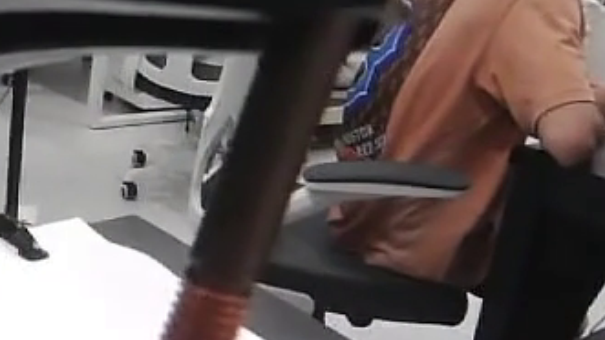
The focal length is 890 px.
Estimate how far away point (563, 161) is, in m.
1.325
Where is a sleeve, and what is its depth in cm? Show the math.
Location: (532, 68)
Edges: (506, 14), (593, 100)
Size in the image = √((593 - 506)² + (100 - 14)²) = 122 px
True size ≈ 19.9 cm
Distance from the camera = focal length · true size / size in the image = 890 · 19.9 / 122 = 145.2 cm
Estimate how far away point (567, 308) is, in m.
1.827
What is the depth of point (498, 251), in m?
1.444
